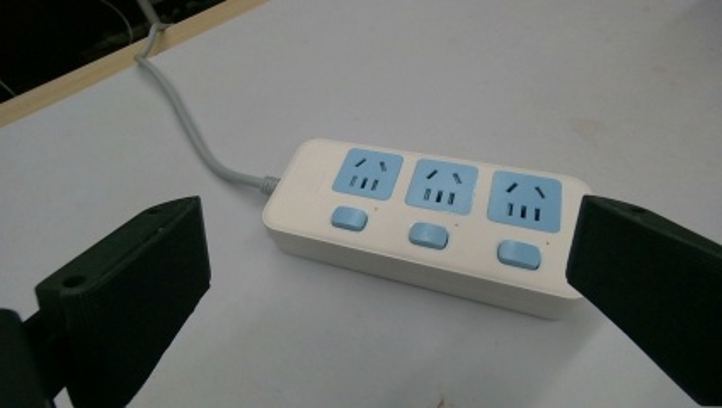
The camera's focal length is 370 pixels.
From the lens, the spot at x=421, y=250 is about 18.0 centimeters away.
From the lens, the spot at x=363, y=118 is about 28.6 centimeters away.
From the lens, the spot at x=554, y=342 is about 17.5 centimeters away.
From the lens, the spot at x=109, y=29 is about 158.8 centimeters away.
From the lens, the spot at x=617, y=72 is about 28.1 centimeters away.
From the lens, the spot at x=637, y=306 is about 7.7 centimeters away.
